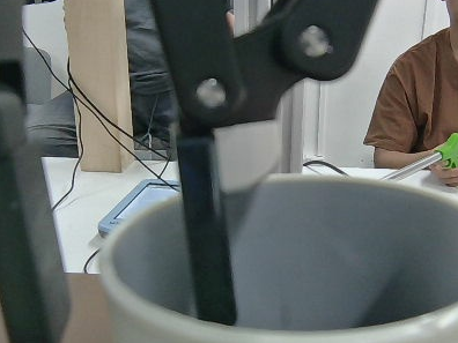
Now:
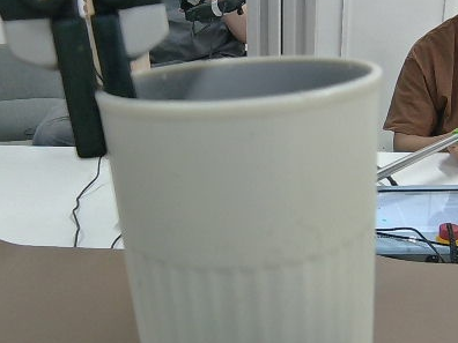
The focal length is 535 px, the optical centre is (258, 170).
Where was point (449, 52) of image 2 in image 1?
[430, 69]
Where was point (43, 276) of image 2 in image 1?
hidden
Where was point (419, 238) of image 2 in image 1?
hidden
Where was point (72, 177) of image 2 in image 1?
hidden
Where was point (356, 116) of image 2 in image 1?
moved
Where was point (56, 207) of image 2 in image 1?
hidden
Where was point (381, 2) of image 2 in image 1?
hidden
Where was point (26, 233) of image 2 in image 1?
out of view
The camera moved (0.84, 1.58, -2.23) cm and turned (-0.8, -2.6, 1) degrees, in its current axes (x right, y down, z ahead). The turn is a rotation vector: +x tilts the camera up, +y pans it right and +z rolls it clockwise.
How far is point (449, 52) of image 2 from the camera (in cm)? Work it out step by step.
Match in image 1: (430, 69)
Lens distortion: small
With the camera's turn undone = (430, 69) rotated by (0.8, 2.6, -1) degrees = (456, 56)
Disparity in x = 456 - 449 = 7 px, too small to triangulate
Depth by eye ≈ 138.4 cm
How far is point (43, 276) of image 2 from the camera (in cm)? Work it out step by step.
Match in image 1: hidden, so can't triangulate
Depth by eye ≈ 54.0 cm
